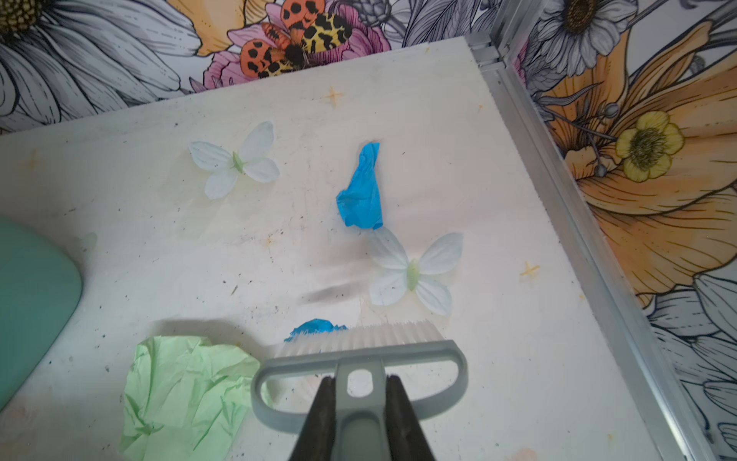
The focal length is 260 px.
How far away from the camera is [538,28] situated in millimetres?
356

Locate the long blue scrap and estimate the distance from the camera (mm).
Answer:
[361,191], 295 mm

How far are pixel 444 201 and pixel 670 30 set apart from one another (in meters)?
0.236

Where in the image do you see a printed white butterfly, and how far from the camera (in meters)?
[415,271], 0.274 meters

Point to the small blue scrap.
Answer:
(315, 325)

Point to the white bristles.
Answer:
(359,334)

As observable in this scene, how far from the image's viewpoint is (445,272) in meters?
0.273

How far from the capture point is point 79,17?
26.2cm

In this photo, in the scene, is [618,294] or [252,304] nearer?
[252,304]

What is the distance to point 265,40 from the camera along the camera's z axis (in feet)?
1.074

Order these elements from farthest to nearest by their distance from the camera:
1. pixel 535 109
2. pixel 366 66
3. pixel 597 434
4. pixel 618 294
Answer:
pixel 535 109 → pixel 366 66 → pixel 618 294 → pixel 597 434

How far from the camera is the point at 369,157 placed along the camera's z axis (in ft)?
0.981

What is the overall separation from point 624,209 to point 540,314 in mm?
170

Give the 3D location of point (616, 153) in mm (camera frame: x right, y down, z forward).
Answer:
(295, -97, 297)

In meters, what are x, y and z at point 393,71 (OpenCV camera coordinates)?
(0.044, -0.218, 0.349)

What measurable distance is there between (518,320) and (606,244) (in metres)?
0.185

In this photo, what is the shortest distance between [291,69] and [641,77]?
15.96 inches

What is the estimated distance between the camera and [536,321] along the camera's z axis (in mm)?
259

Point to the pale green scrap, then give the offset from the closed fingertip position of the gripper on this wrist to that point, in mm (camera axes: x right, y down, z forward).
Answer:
[179,391], offset (-170, 79, 149)

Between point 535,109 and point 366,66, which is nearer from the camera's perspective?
point 366,66

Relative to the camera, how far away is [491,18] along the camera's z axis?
37.8cm

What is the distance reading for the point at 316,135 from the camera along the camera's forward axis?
0.323 metres
